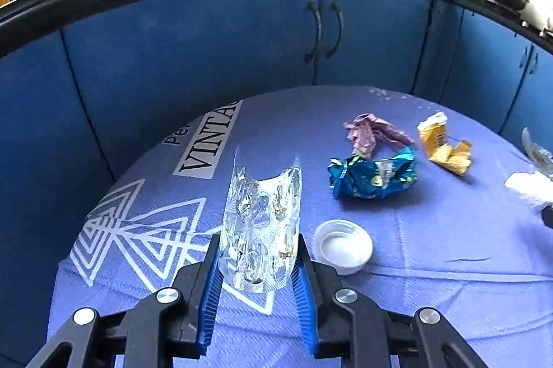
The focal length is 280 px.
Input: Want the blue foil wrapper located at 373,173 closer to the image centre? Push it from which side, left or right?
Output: right
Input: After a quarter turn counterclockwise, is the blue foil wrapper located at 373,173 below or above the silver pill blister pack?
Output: above
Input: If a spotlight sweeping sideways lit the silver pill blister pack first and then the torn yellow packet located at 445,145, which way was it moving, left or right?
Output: right
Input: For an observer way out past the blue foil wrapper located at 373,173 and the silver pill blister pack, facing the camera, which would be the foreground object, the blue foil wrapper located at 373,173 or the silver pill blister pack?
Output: the blue foil wrapper
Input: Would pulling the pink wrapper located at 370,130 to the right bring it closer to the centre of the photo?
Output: no
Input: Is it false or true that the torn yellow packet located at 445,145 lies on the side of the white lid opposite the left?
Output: true
